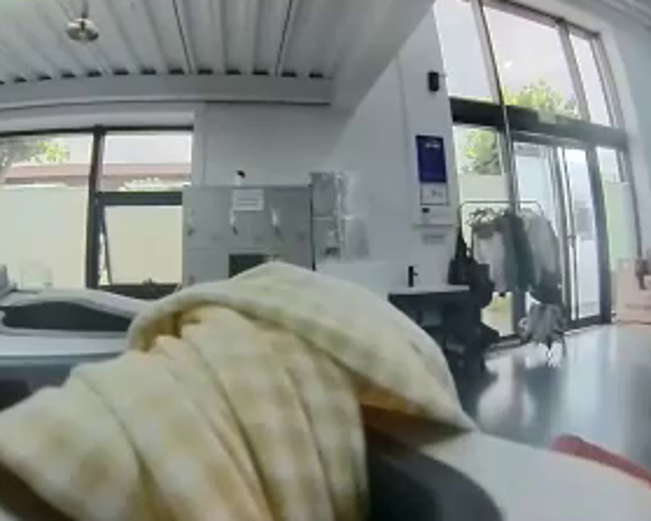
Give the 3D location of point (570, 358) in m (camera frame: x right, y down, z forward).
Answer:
(2.427, 1.009, 3.115)

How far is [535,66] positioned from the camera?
4126 millimetres

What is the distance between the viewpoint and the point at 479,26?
3.850m

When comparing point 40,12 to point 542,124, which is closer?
point 40,12

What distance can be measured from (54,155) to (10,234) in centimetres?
88.5

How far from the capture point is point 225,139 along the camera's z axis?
2.836 meters

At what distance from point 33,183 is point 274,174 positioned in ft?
7.753

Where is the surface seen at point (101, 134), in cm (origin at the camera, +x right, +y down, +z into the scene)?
(-212.6, -117.0, 281.5)

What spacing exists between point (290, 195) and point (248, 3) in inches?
52.88

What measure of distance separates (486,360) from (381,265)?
1.758 metres

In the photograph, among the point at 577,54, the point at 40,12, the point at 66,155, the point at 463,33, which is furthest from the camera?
the point at 577,54

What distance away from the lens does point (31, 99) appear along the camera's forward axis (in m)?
2.310

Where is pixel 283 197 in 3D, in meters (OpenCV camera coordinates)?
(-0.301, -0.454, 2.481)

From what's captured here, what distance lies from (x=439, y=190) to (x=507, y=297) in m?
1.605

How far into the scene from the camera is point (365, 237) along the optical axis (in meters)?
2.641

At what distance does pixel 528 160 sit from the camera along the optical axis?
4023 millimetres

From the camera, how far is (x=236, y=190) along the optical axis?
7.878 ft

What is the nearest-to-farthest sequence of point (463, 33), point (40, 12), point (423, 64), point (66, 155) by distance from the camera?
point (40, 12) < point (66, 155) < point (423, 64) < point (463, 33)

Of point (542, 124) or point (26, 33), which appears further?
point (542, 124)

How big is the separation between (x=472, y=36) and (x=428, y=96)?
159.1 cm

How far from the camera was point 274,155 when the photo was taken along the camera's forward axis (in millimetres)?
2926

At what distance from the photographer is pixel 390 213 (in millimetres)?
3140

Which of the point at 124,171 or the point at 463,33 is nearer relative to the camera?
the point at 124,171
